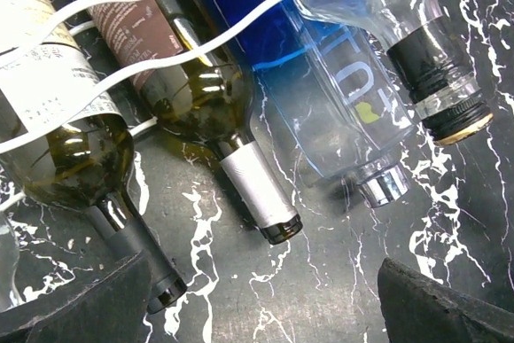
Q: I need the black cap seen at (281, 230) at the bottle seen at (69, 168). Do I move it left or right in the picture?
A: Left.
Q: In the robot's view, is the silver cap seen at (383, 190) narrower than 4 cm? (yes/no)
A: Yes.
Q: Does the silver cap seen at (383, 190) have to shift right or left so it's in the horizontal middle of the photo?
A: Left.
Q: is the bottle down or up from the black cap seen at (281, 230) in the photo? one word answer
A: Up.
